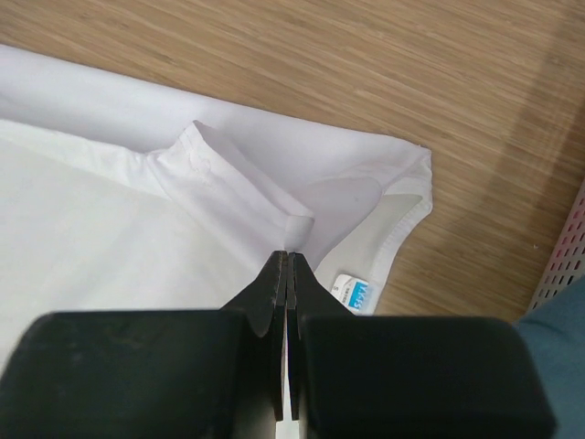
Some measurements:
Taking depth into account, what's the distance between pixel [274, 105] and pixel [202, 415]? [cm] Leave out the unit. 29.0
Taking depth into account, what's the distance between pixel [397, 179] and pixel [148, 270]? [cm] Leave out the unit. 21.5
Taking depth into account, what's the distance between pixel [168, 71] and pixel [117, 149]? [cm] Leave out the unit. 7.9
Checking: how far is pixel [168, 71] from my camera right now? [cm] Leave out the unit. 30.4
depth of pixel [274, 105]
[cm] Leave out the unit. 29.7
